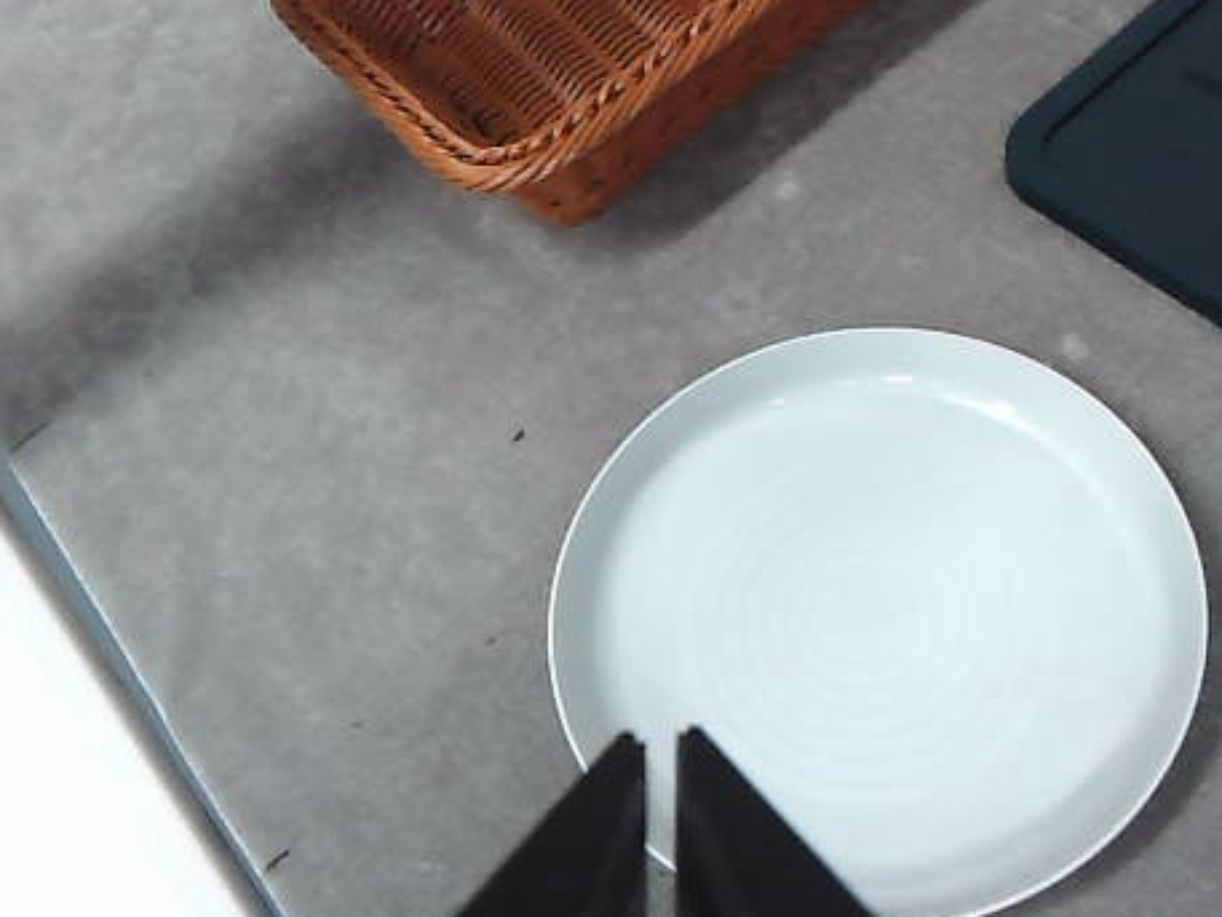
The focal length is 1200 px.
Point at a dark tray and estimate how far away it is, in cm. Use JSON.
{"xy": [1183, 151], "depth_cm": 40.6}
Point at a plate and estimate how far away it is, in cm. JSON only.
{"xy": [881, 557], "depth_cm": 36.4}
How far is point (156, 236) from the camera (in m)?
0.525
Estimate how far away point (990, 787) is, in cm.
32.4
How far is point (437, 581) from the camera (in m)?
0.404
